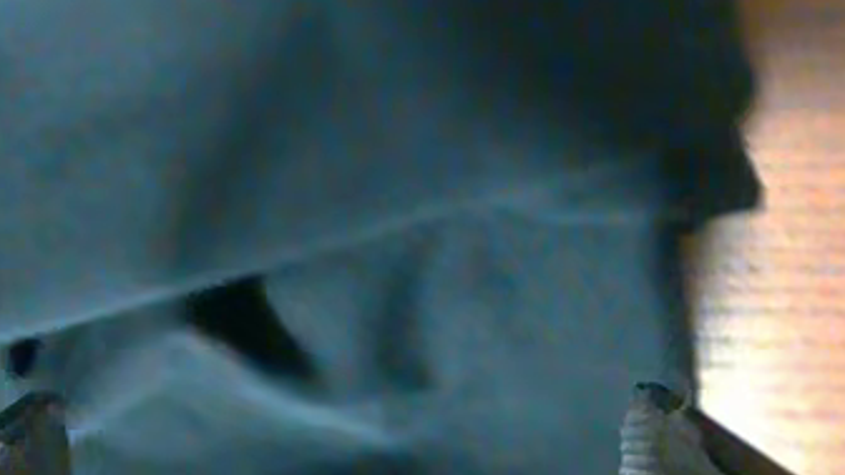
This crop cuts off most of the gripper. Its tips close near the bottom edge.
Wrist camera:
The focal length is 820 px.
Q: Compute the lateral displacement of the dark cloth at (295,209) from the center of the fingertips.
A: Left by 0.3 inches
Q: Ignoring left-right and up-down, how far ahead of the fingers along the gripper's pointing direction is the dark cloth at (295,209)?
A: 2.5 inches
